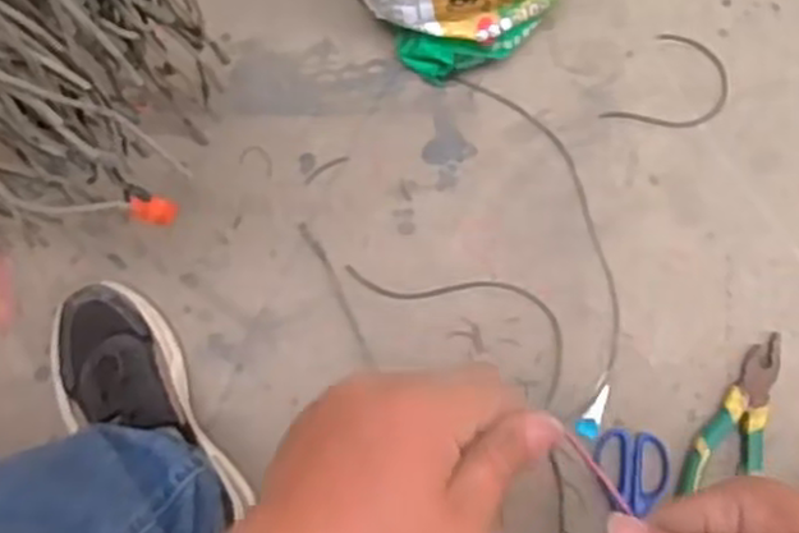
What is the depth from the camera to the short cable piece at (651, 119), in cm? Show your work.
Edges: (602, 113), (722, 113)
Real span across the line of sight: about 11.9 cm
Span in the image = 722 - 602 = 120 px
Focal length: about 900 px
Distance from the camera = focal length * real span / span in the image = 900 * 11.9 / 120 = 89.2 cm
